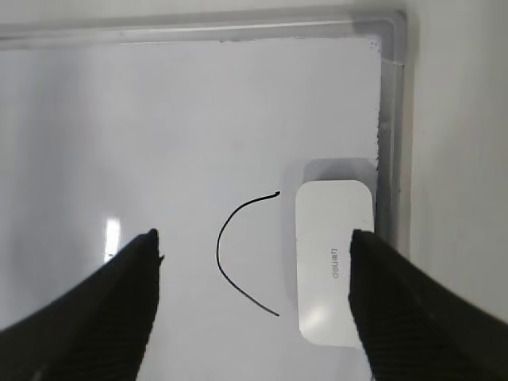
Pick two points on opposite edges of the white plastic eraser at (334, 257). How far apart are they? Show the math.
Actual size ≈ 13.1 cm
Edges: (334, 181), (334, 345)
Size in the image = 345 − 181 = 164 px
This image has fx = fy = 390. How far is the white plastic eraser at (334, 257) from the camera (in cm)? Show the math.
Distance = focal length × actual size / size in the image = 390 × 13.1 / 164 = 31.2 cm
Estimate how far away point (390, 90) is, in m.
0.33
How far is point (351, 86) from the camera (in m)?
0.34
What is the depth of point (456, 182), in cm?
32.2
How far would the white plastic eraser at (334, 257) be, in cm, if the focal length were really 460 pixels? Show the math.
Distance = focal length × actual size / size in the image = 460 × 13.1 / 164 = 36.7 cm
